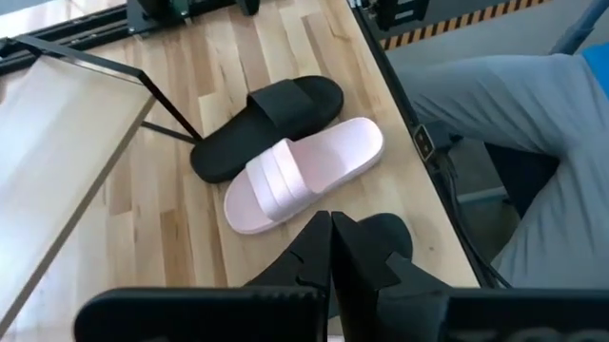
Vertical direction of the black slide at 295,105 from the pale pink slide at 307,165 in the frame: up
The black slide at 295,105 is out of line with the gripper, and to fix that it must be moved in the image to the right.
